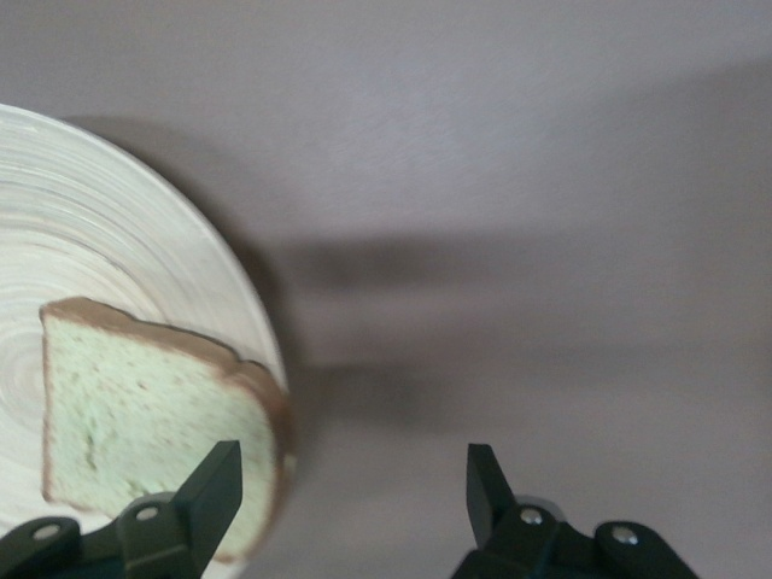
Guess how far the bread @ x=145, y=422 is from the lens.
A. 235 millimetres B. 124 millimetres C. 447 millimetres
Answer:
A.
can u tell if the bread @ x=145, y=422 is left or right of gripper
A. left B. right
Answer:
A.
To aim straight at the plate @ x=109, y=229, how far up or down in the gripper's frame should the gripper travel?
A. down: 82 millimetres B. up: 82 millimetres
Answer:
B.
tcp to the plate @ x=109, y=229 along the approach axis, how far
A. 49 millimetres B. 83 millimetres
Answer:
B.
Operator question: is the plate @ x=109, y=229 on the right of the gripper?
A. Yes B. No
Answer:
B.
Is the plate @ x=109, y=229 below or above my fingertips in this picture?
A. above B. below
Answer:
A.
